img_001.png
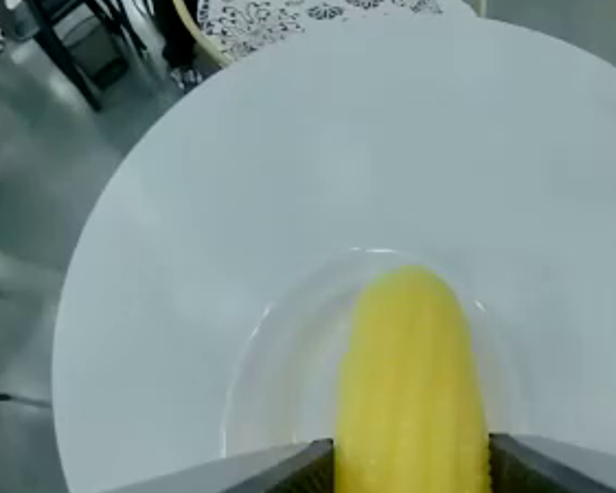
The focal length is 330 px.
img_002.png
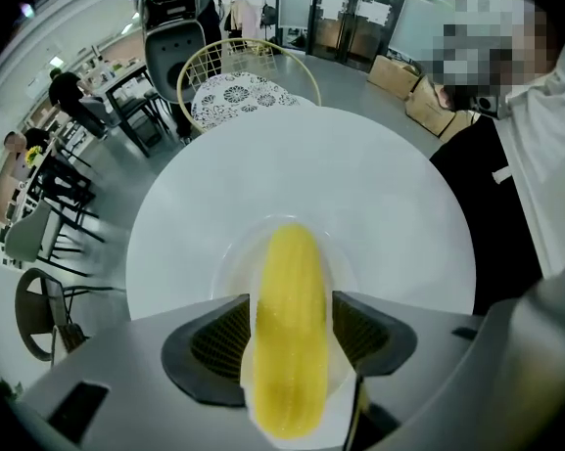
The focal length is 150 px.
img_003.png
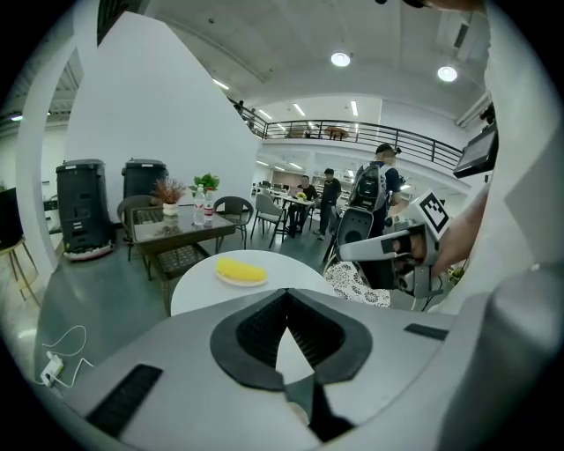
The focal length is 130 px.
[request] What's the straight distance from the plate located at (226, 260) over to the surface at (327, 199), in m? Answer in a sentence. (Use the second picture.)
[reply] The Euclidean distance from the plate located at (226, 260) to the surface at (327, 199) measures 0.125 m.
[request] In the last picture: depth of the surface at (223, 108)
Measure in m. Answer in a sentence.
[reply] The z-distance from the camera to the surface at (223, 108) is 2.091 m.
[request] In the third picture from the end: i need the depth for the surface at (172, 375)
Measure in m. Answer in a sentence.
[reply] The range from the camera to the surface at (172, 375) is 0.161 m.
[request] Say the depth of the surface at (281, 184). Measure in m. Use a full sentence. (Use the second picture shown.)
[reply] The distance from the camera to the surface at (281, 184) comes out to 0.167 m.
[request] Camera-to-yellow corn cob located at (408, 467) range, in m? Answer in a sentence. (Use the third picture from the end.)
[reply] The depth of the yellow corn cob located at (408, 467) is 0.088 m.
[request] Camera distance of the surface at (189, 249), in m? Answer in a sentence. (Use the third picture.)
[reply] From the lens, the surface at (189, 249) is about 1.003 m away.
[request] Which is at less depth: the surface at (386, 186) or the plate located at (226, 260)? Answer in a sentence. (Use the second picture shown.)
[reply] In the comparison between the surface at (386, 186) and the plate located at (226, 260), the closer to the camera is the plate located at (226, 260).
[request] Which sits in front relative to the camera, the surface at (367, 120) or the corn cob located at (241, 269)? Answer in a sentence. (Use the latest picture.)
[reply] Of the corn cob located at (241, 269) and the surface at (367, 120), the one nearer the lens is the corn cob located at (241, 269).
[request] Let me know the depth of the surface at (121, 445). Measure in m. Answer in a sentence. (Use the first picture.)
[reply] Relative to the camera, the surface at (121, 445) sits at a depth of 0.153 m.
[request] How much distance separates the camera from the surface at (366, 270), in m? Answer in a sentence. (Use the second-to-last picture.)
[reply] The estimated depth of the surface at (366, 270) from the camera is 0.131 m.
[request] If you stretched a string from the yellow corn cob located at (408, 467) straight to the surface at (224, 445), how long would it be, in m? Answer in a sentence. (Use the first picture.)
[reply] The vector from the yellow corn cob located at (408, 467) to the surface at (224, 445) has a length of 0.091 m.
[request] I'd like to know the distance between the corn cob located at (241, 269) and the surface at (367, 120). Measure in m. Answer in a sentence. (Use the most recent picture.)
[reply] A straight line from the corn cob located at (241, 269) to the surface at (367, 120) would be 6.212 m long.
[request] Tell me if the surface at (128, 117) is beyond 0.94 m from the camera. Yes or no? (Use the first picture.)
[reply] yes
